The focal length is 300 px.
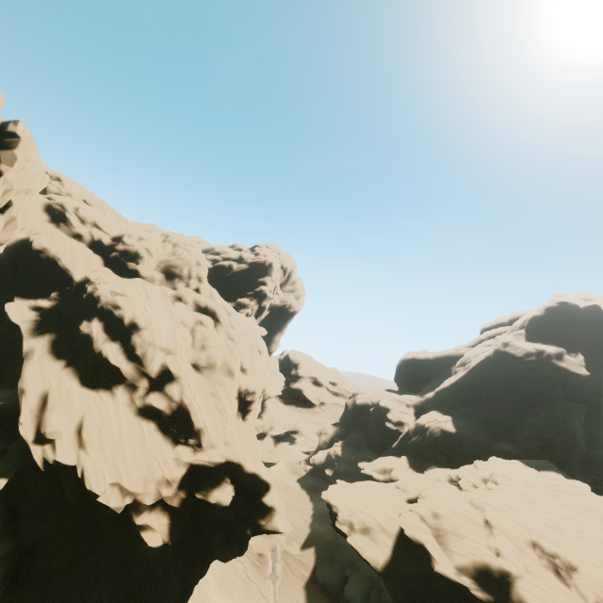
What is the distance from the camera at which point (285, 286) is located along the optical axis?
71.6 meters

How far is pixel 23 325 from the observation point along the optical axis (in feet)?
88.2

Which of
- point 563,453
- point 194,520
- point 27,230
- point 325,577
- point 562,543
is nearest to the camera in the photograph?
point 194,520

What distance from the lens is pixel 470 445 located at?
4934 centimetres

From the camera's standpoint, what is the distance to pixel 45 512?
19.6m

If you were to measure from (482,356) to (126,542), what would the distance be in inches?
2518

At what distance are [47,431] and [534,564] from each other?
39.4m

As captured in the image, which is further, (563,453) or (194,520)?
(563,453)

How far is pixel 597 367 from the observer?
52.9m

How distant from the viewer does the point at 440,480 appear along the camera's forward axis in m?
41.1

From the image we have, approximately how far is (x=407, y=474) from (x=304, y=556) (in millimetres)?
19571

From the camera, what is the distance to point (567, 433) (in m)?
45.6

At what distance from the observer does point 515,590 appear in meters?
23.3

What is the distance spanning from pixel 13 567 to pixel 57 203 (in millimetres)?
35722

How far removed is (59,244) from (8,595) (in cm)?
2933

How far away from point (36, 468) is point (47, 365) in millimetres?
7981

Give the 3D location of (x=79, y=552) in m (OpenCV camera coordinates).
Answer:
(-14.73, 16.67, 20.02)

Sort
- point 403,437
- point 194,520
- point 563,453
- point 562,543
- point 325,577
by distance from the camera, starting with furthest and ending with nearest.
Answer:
point 403,437
point 563,453
point 325,577
point 562,543
point 194,520

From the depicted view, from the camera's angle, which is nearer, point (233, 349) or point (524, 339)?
point (233, 349)

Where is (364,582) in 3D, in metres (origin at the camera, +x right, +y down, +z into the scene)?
(8.38, 37.60, 40.31)

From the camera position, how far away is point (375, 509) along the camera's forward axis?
3266 centimetres

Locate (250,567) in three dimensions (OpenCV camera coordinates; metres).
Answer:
(-7.17, 37.16, 42.09)

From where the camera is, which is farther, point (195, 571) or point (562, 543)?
point (562, 543)
